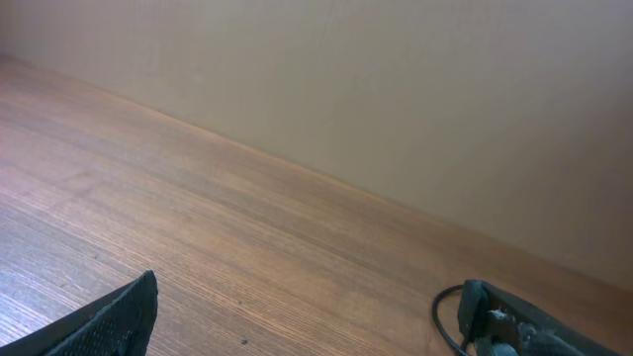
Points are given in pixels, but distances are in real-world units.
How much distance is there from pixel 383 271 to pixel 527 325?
1.207ft

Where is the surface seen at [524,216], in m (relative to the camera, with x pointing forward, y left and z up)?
(0.579, -0.385, -0.071)

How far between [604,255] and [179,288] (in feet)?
2.288

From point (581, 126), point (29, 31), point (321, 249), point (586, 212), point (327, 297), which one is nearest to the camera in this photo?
point (327, 297)

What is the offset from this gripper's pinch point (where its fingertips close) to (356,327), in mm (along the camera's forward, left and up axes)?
(234, -45, -120)

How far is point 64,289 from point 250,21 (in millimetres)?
506

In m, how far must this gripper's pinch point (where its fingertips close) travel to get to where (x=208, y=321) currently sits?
0.236

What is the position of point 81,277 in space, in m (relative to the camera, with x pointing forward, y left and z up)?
(0.291, 0.213, -0.092)

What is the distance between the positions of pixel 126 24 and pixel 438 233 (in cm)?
74.0

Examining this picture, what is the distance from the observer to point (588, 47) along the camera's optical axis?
47.5 cm

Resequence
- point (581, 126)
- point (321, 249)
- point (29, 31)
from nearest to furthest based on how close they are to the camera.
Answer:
point (321, 249), point (581, 126), point (29, 31)

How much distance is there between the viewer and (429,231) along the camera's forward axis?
0.557 m

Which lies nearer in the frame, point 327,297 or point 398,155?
point 327,297

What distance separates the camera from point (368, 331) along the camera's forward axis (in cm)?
32.8

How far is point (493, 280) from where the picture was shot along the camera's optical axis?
477 millimetres

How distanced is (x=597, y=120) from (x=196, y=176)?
0.639m

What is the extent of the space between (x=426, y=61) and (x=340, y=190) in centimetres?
26.7

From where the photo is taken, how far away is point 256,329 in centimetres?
29.5

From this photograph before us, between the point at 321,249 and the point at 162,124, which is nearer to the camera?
the point at 321,249

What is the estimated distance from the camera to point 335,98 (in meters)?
0.596

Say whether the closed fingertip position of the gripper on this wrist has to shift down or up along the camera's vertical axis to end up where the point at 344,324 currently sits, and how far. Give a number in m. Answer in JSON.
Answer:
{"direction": "down", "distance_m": 0.117}

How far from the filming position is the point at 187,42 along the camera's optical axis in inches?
24.98

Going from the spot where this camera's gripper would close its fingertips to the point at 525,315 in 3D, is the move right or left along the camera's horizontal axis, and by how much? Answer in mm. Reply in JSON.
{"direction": "right", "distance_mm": 47}

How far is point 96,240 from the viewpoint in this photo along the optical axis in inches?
13.18

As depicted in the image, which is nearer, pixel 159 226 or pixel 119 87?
pixel 159 226

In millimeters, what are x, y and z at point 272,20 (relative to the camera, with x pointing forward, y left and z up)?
(578, 74, 284)

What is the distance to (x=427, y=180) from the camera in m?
0.603
